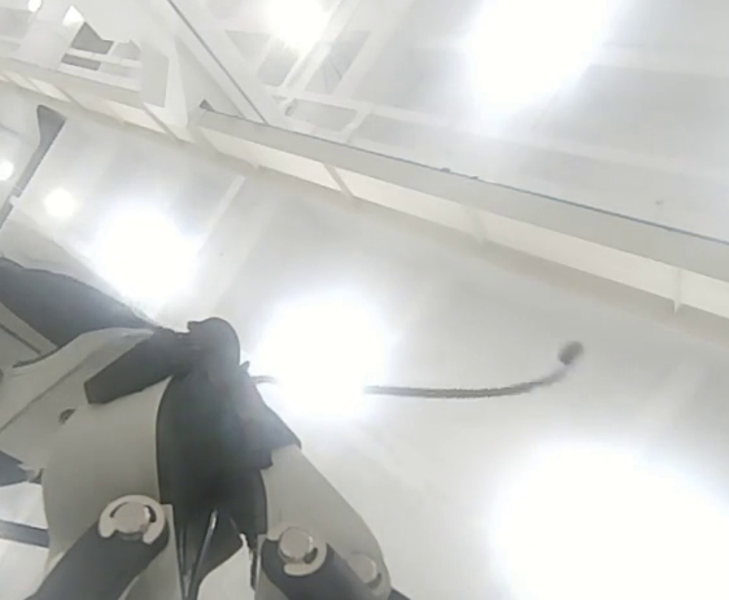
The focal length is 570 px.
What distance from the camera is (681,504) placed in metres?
4.37

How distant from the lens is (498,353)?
494.1 cm

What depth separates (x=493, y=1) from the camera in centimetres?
525.8

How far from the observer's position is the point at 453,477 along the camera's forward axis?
15.762 ft

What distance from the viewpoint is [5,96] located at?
7.08 meters

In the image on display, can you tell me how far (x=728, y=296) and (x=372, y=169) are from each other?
8.418 feet

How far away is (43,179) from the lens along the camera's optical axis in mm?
6865

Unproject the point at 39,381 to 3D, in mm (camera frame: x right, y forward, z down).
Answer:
(-88, 139, 22)

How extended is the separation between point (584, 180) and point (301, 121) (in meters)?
2.67

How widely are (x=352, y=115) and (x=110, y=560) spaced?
586.9 cm

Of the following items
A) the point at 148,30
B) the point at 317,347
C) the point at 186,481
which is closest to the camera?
the point at 186,481

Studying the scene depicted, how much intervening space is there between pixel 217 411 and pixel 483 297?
5.05 metres

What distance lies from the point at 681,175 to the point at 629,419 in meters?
1.63

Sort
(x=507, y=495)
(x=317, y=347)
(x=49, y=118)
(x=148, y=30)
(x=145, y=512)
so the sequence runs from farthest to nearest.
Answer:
(x=49, y=118) > (x=148, y=30) > (x=317, y=347) > (x=507, y=495) > (x=145, y=512)

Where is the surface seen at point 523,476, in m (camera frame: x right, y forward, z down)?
(1.161, 4.675, 1.399)

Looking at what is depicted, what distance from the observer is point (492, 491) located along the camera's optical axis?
15.436ft

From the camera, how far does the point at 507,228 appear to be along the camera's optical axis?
479.9 centimetres

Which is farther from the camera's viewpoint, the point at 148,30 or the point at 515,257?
the point at 148,30

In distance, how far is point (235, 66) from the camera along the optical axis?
629.7 centimetres

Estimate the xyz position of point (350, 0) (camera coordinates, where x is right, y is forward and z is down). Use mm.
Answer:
(-239, 5901, -2629)

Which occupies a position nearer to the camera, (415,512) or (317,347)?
(415,512)

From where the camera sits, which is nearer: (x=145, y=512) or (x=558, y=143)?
(x=145, y=512)

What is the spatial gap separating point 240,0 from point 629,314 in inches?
194.41
